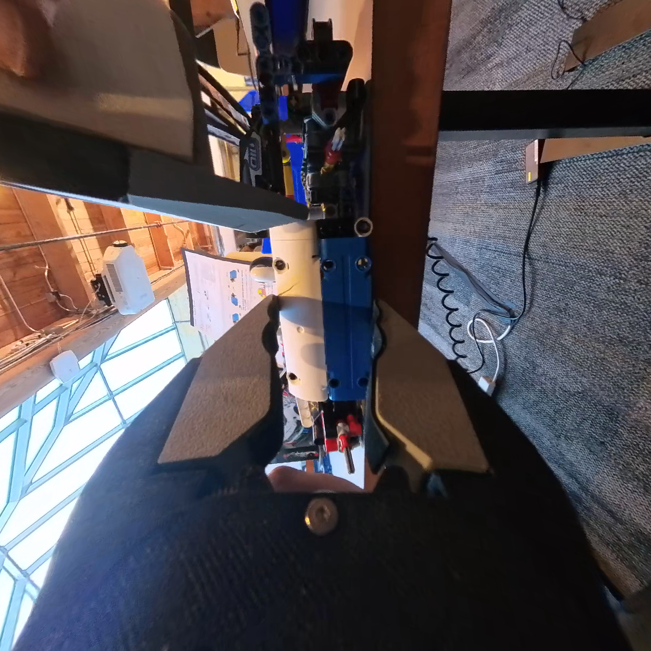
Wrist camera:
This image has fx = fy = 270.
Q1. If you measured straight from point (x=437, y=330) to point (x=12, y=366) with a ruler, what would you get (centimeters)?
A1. 316.5 cm

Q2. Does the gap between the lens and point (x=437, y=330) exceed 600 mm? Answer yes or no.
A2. yes

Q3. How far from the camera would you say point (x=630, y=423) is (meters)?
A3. 0.618 m

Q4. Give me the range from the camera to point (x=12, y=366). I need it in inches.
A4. 85.1 in

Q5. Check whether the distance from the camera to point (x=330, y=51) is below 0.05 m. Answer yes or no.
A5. no

